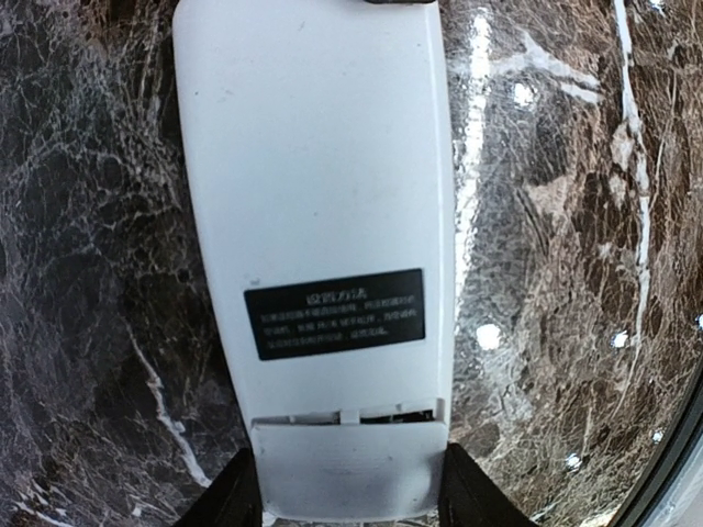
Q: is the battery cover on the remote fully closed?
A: no, it's slid partly open, leaving a gap at its top edge.
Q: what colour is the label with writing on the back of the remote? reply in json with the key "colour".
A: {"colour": "black"}
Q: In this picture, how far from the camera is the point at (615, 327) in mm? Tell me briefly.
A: 111 mm or so.
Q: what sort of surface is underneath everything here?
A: it's a shiny, dark brown and grey marble-look surface with white veins.
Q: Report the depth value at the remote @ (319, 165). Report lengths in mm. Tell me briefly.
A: Approximately 68 mm.
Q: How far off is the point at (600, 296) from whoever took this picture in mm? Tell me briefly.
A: Depth: 106 mm.
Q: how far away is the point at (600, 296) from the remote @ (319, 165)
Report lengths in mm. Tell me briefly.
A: The distance is about 103 mm.
